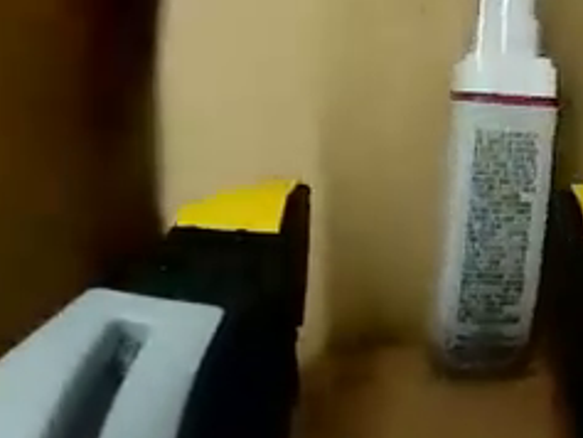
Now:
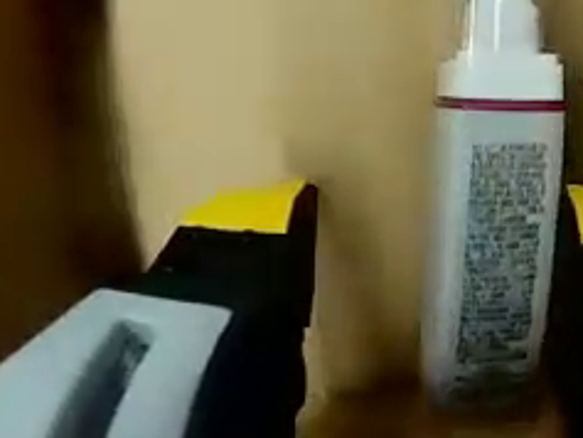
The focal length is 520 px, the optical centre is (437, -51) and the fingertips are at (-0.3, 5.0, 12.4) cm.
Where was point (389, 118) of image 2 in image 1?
[410, 105]
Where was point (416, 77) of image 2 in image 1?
[435, 72]
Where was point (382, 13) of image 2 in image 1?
[410, 13]
